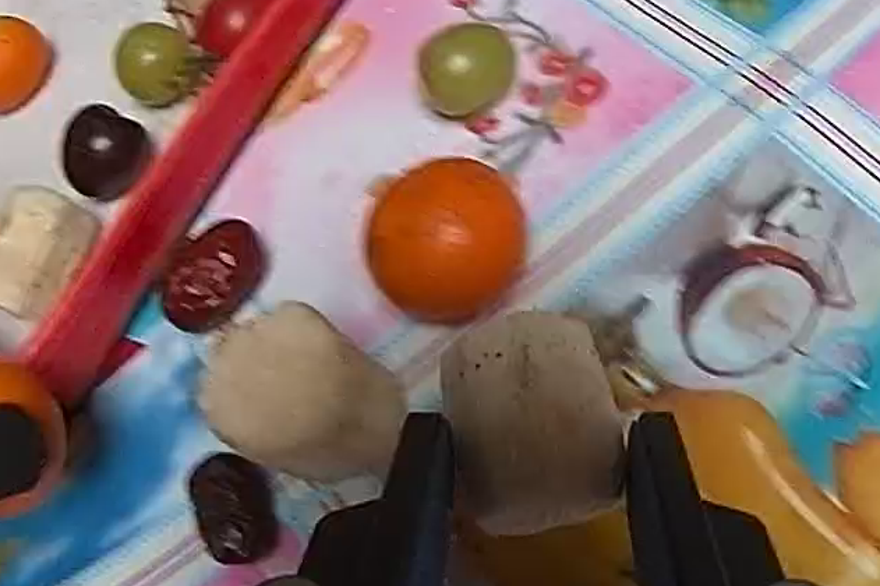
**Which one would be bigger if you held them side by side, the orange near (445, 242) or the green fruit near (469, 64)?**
The orange

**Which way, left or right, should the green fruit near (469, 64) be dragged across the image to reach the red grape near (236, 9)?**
Left

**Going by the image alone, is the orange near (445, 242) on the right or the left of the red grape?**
Right

